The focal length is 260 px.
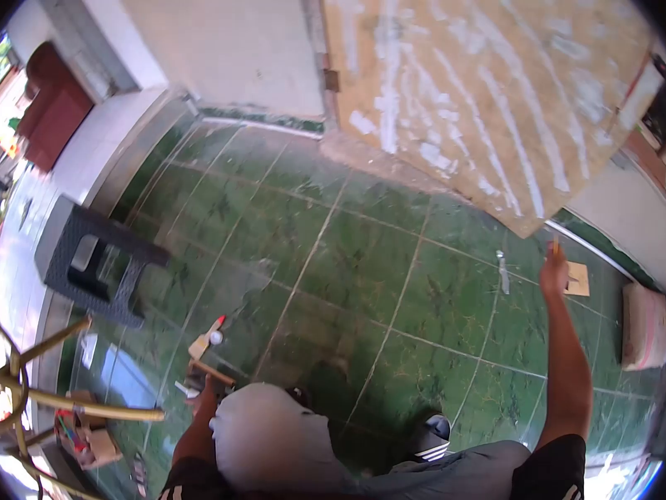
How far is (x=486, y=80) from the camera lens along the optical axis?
398 mm

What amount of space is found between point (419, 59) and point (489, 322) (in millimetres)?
763

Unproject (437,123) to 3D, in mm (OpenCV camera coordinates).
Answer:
(296, -355, 617)

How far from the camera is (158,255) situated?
863mm

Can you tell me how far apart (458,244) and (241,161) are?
2.933 feet

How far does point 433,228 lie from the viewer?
2.603ft

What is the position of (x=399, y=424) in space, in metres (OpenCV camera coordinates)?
(0.186, 0.478, 0.573)

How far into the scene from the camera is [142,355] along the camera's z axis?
72.9 centimetres

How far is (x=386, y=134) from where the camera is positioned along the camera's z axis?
797 millimetres

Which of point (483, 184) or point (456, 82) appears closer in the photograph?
point (456, 82)

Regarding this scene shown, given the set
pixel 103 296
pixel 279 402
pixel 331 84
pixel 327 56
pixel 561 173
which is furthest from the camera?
pixel 103 296

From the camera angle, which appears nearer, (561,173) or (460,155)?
(561,173)

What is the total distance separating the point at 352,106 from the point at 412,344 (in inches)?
31.11

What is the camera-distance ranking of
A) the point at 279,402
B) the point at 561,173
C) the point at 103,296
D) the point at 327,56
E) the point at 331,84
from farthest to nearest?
1. the point at 103,296
2. the point at 331,84
3. the point at 327,56
4. the point at 561,173
5. the point at 279,402

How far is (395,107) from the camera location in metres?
0.672

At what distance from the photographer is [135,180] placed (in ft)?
3.005

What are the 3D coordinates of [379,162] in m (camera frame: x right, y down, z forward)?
(0.168, -0.311, 0.873)

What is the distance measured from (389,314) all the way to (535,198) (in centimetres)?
55.7

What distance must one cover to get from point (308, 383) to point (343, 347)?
0.480 ft

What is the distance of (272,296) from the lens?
764 mm

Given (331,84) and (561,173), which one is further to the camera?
(331,84)

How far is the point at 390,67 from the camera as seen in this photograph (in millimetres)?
548

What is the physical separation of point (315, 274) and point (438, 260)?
1.266 ft
